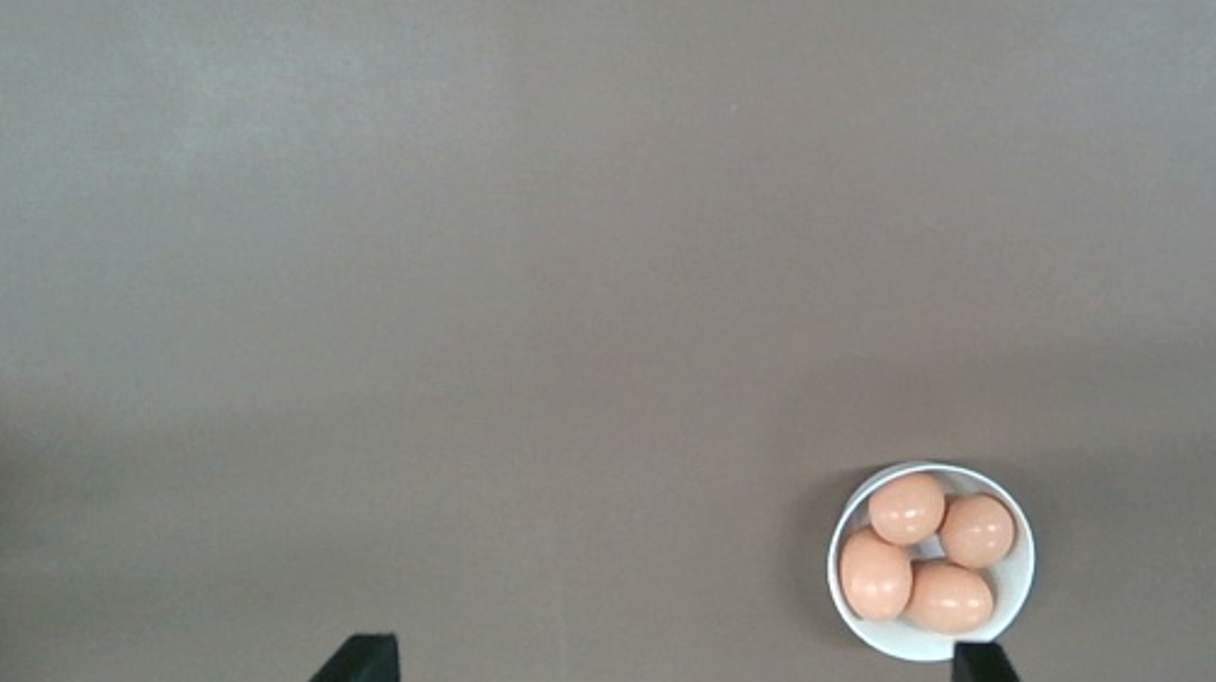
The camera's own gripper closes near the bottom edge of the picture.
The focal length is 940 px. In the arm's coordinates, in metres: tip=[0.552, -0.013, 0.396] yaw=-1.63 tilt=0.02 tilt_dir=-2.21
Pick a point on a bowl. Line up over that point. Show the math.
Bowl: pixel (894, 637)
Going straight down, the gripper lands at: (710, 335)
Offset right in the picture ≈ 0.104 m
Offset up in the picture ≈ -0.172 m
Picture right, in the arm's axes = (cos(yaw), sin(yaw)) = (cos(-1.63), sin(-1.63)) = (-0.059, -0.998)
Picture up, in the arm's axes = (-sin(yaw), cos(yaw)) = (0.998, -0.059)
Move = offset right × picture right + offset up × picture up = 0.104 × (-0.059, -0.998) + (-0.172) × (0.998, -0.059) = (-0.178, -0.094) m
New position = tip + move = (0.552, -0.013) + (-0.178, -0.094) = (0.374, -0.107) m
Distance to move = √((-0.178)² + (-0.094)²) = 0.201 m
Lined up already (within 0.02 m)? 0.201 ≥ 0.02, so no
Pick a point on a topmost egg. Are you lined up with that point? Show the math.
Topmost egg: pixel (911, 503)
Going straight down, the gripper lands at: (710, 335)
Offset right in the picture ≈ 0.112 m
Offset up in the picture ≈ -0.091 m
Picture right, in the arm's axes = (cos(yaw), sin(yaw)) = (cos(-1.63), sin(-1.63)) = (-0.059, -0.998)
Picture up, in the arm's axes = (-sin(yaw), cos(yaw)) = (0.998, -0.059)
Move = offset right × picture right + offset up × picture up = 0.112 × (-0.059, -0.998) + (-0.091) × (0.998, -0.059) = (-0.097, -0.106) m
New position = tip + move = (0.552, -0.013) + (-0.097, -0.106) = (0.455, -0.119) m
Distance to move = √((-0.097)² + (-0.106)²) = 0.144 m
Lined up (within 0.02 m)? 0.144 ≥ 0.02, so no
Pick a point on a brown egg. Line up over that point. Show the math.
Brown egg: pixel (952, 600)
Going straight down, the gripper lands at: (710, 335)
Offset right in the picture ≈ 0.135 m
Offset up in the picture ≈ -0.146 m
Picture right, in the arm's axes = (cos(yaw), sin(yaw)) = (cos(-1.63), sin(-1.63)) = (-0.059, -0.998)
Picture up, in the arm's axes = (-sin(yaw), cos(yaw)) = (0.998, -0.059)
Move = offset right × picture right + offset up × picture up = 0.135 × (-0.059, -0.998) + (-0.146) × (0.998, -0.059) = (-0.154, -0.126) m
New position = tip + move = (0.552, -0.013) + (-0.154, -0.126) = (0.398, -0.139) m
Distance to move = √((-0.154)² + (-0.126)²) = 0.199 m
Lined up already (within 0.02 m)? 0.199 ≥ 0.02, so no
